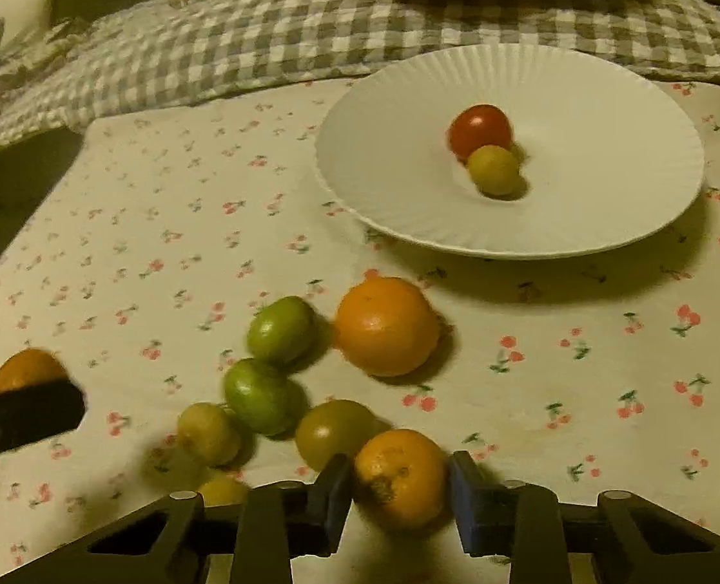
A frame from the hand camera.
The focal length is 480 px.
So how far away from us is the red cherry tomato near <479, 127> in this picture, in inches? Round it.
Depth: 10in.
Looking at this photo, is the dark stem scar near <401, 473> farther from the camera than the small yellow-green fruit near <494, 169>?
no
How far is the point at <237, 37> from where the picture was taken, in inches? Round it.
Somewhere near 16in.
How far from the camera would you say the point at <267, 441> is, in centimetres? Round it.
Depth: 19cm.
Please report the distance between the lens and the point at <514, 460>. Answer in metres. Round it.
0.16m or so.
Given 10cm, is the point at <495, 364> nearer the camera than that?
no
